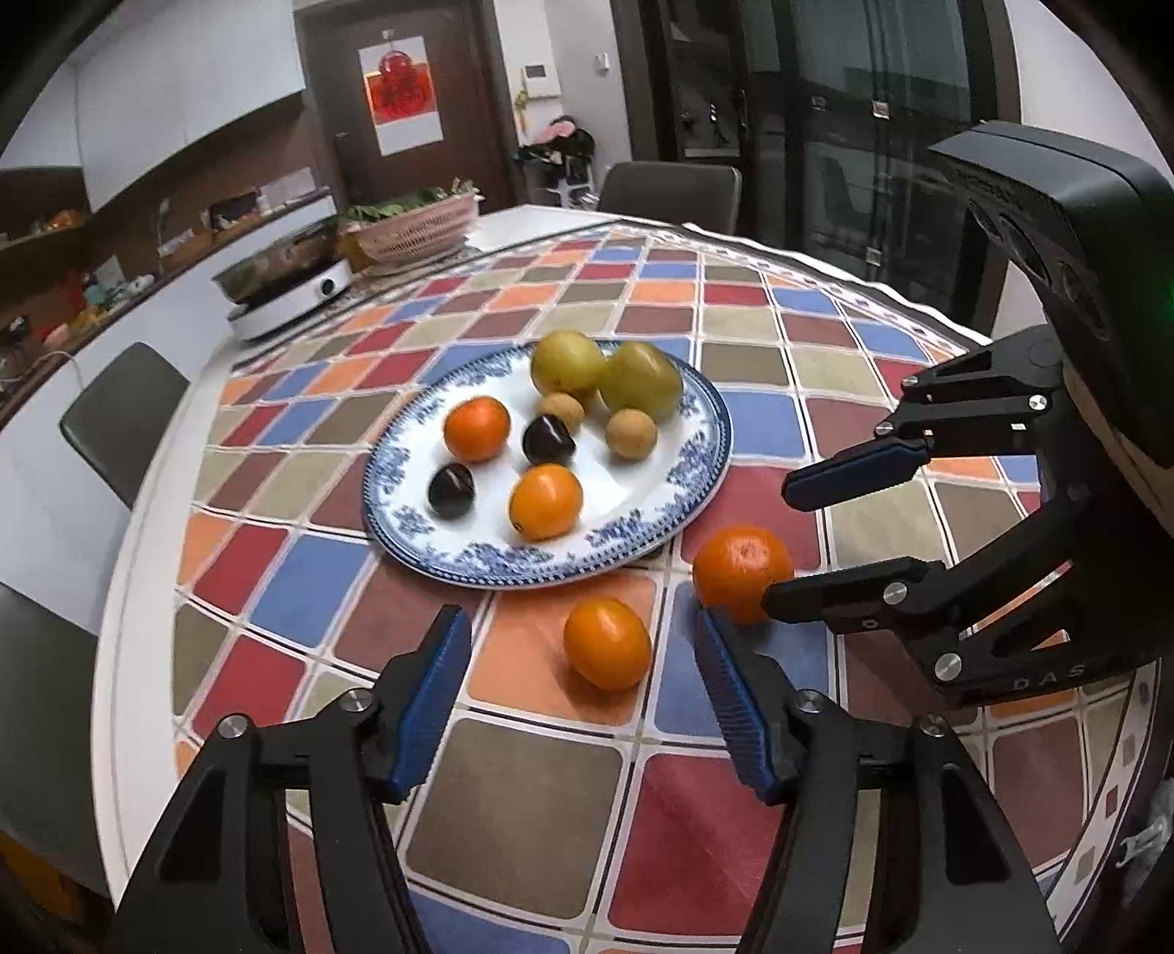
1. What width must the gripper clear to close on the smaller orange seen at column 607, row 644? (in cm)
Close to 3.4 cm.
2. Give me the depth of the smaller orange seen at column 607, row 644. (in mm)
Depth: 147 mm.
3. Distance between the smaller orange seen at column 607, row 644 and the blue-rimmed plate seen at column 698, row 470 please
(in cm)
My estimate is 10.7 cm.
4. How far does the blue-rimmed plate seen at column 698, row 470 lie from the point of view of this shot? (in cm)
21.8 cm or so.
